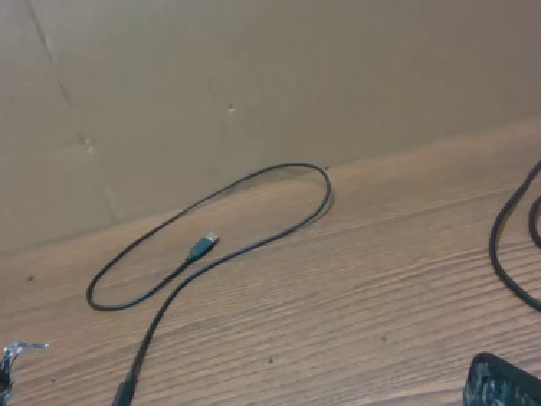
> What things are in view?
A looped USB cable and part of another dark cord lie on a wood-grain surface by a plain brownish panel, with a dark object at the lower right and a shiny bit at the left edge.
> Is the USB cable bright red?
No, it's black.
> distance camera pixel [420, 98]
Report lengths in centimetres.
61.4 cm
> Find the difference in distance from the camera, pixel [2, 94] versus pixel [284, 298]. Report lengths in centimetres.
14.9 cm
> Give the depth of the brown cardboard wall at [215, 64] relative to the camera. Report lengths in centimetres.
57.2 cm
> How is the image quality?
The image is somewhat soft and low in resolution, with dull, fairly even lighting.
